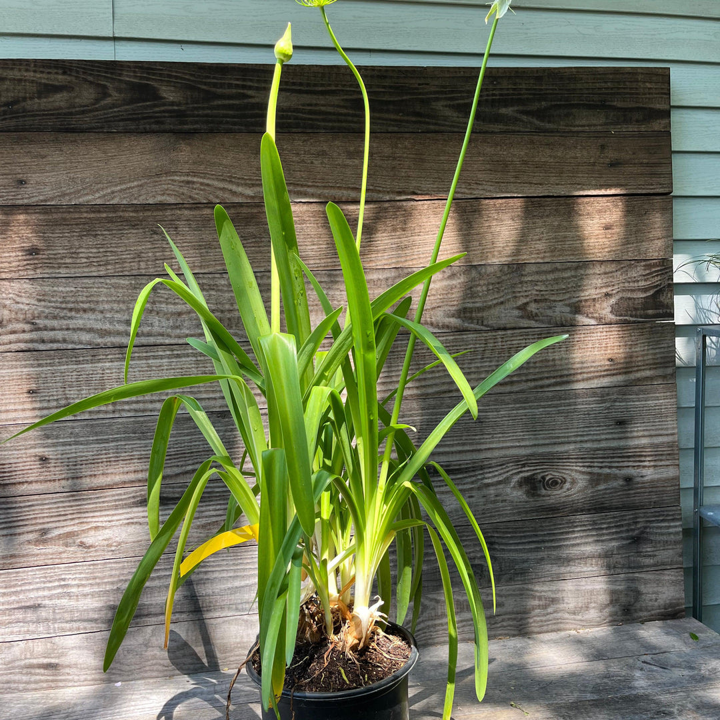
The plant pot rim — depth (m)? Answer in a sentence.
The depth is 1.50 meters.
Measure the green leaf seen at (360, 345) for me, longest side. (Unit: m) Tell me briefly.
Somewhere around 0.45 meters.
how big is the plant pot rim lengthwise
(Unit: m) Tell me briefly.
About 0.25 meters.
How big is the knot in wood seen at (542, 483) along its longest side (m)? Answer in a sentence.
It's about 0.10 meters long.
Estimate the camera's range to the thin green stem seen at (435, 255). (Unit: m) Tell me briefly.
Maybe 1.62 meters.
